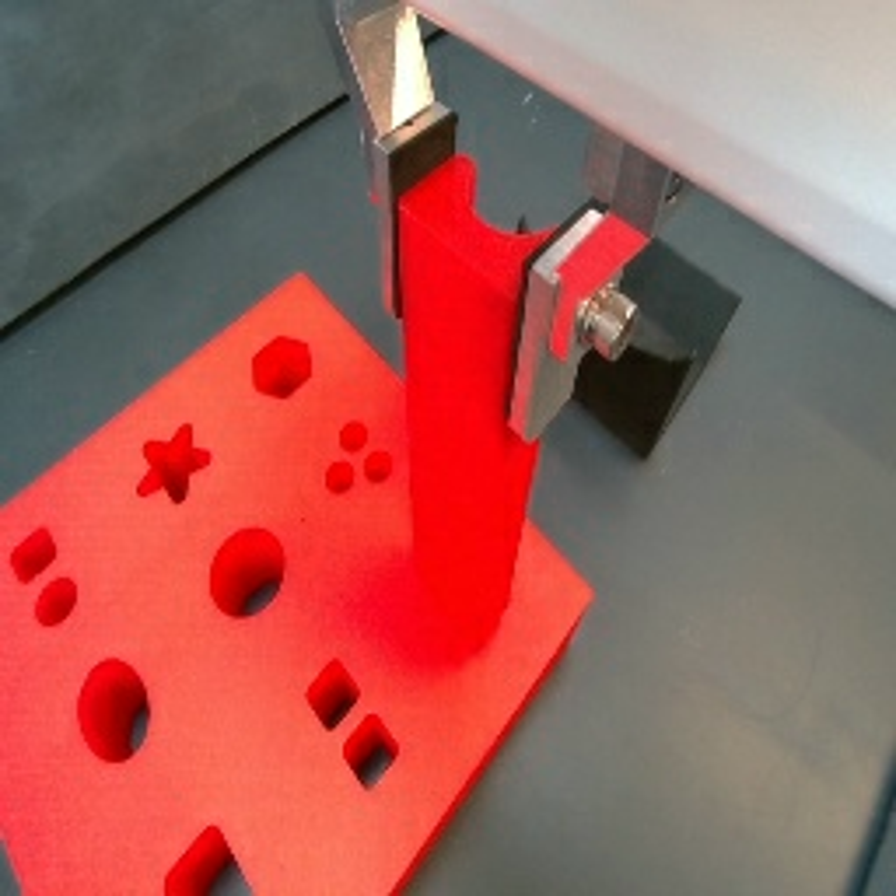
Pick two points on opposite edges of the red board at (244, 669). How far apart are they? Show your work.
True size: about 23.3 cm
Opposite edges: (57, 465), (418, 860)
Size in pixels = sqrt((418 - 57)^2 + (860 - 465)^2) = 535 px
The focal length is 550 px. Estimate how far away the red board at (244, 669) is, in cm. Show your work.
Depth = focal length * true size / size in pixels = 550 * 23.3 / 535 = 24.0 cm
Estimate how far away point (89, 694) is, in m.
0.241
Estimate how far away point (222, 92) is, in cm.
44.6
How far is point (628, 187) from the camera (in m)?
0.094
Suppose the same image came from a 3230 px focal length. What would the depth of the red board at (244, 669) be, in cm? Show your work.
Depth = focal length * true size / size in pixels = 3230 * 23.3 / 535 = 140.7 cm
